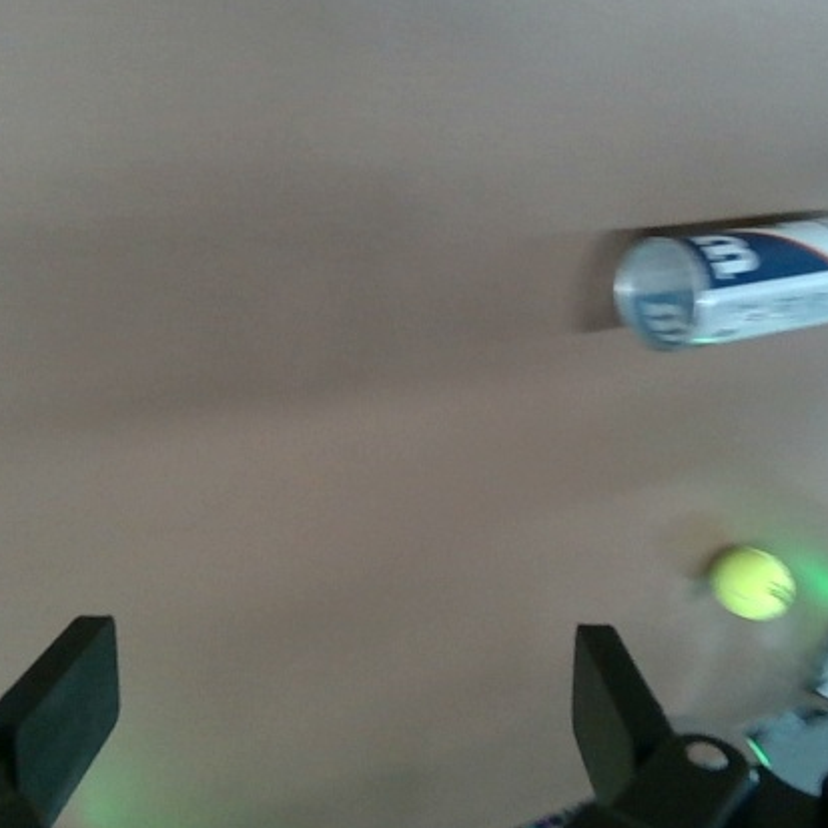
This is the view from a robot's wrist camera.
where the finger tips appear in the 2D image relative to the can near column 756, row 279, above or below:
below
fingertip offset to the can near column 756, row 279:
246 millimeters right, 93 millimeters up, 351 millimeters forward
